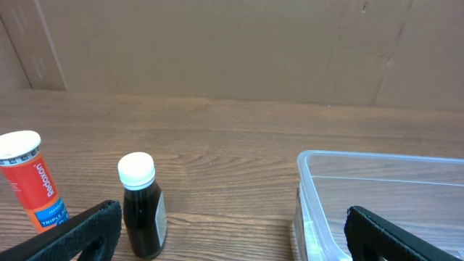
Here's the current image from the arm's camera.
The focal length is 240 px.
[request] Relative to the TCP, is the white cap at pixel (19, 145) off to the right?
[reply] no
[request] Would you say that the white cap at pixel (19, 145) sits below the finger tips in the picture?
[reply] No.
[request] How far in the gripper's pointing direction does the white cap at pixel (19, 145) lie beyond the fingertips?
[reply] About 89mm along the axis.
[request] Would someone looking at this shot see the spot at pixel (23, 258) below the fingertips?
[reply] Yes.
